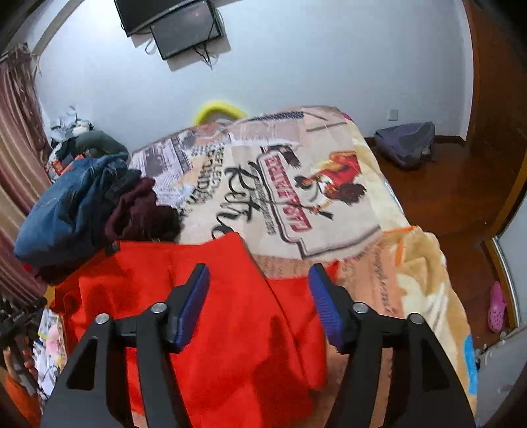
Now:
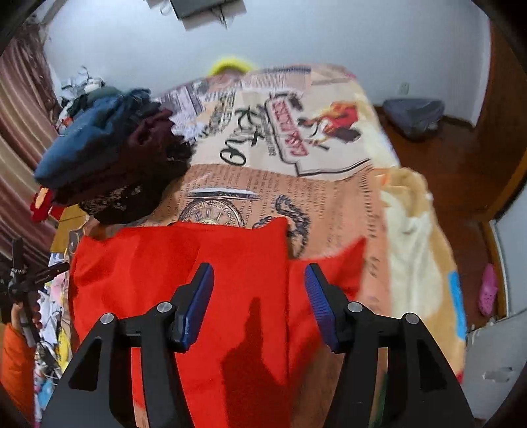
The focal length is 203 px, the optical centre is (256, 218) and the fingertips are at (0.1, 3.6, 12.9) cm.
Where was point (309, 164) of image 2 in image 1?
[314, 241]
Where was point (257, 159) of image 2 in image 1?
[254, 241]
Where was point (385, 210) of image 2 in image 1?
[403, 300]
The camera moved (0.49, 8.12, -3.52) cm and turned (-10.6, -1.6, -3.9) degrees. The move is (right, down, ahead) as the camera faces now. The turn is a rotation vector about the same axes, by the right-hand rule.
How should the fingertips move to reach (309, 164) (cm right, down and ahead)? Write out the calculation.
In image 1: (314, 241)
Lens distortion: too large to triangulate
Estimated depth ~ 34.3 cm
Right of the camera ~ 9.5 cm
Down from the camera ~ -9.6 cm
Offset = (right, down, depth) - fingertips = (9.5, -9.6, 34.3) - (0.1, 3.6, 12.9) = (9.4, -13.2, 21.4) cm
Between the fingers? no
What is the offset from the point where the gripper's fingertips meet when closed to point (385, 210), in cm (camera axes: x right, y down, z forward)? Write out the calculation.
In image 1: (403, 300)
Lens distortion: too large to triangulate
Estimated depth ~ 21.4 cm
Right of the camera ~ 16.0 cm
Down from the camera ~ -1.0 cm
Offset = (right, down, depth) - fingertips = (16.0, -1.0, 21.4) - (0.1, 3.6, 12.9) = (15.9, -4.6, 8.5) cm
Between the fingers? no
